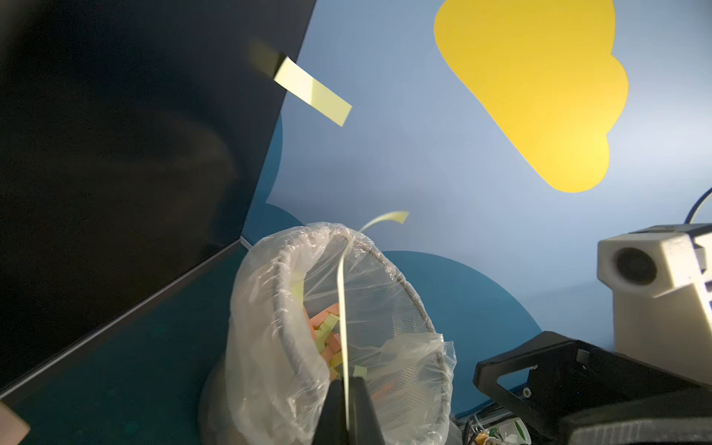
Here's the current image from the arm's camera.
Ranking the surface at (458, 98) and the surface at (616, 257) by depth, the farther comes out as the surface at (458, 98).
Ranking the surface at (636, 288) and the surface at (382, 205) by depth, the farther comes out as the surface at (382, 205).
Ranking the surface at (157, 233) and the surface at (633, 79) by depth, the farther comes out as the surface at (633, 79).
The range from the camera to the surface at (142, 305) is 0.19 m.
